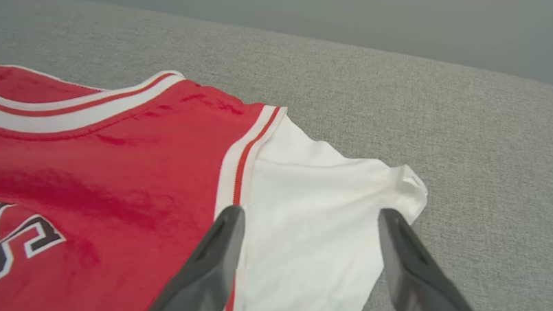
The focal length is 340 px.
Is distance camera to the point at (203,62) smaller than 10 cm? Return a boolean.
False
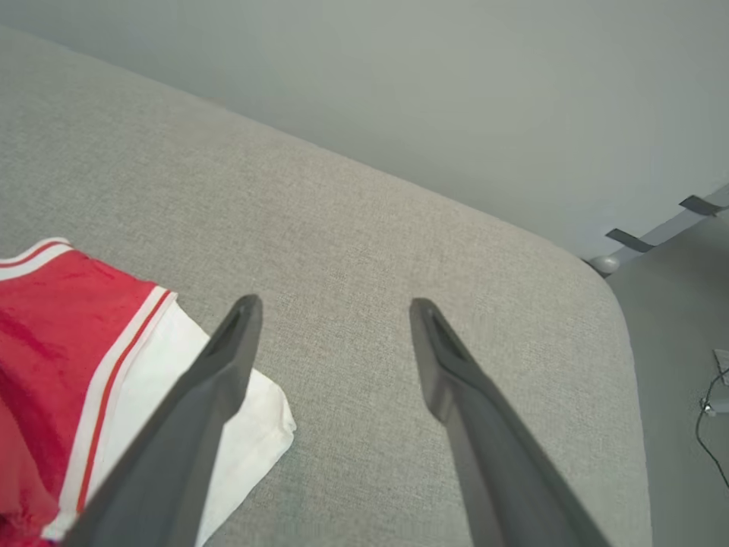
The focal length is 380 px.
Is distance camera to the point at (623,449) smaller than 80 cm? Return a boolean.
True
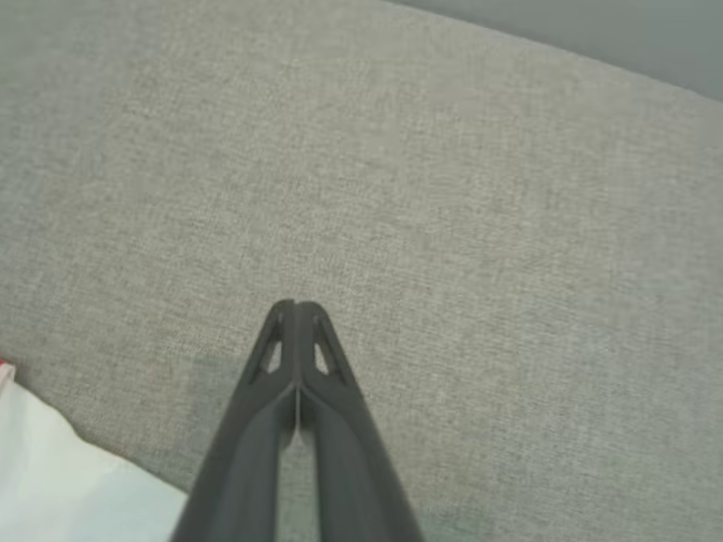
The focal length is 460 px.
Is distance camera to the point at (153,30) smaller than 50 cm? Return a boolean.
True
